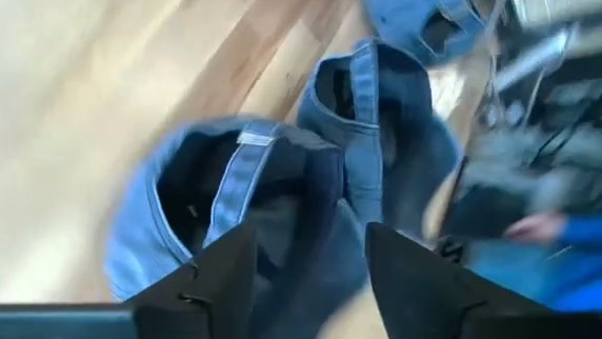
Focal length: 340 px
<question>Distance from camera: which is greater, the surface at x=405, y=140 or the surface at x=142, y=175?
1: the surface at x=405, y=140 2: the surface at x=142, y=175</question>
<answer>1</answer>
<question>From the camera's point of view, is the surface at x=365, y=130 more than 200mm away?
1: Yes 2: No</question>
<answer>1</answer>
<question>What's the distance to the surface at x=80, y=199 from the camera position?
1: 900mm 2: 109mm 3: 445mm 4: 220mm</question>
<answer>4</answer>
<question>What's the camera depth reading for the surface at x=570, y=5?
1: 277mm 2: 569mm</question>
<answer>2</answer>
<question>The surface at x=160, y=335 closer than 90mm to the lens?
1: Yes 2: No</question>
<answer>1</answer>
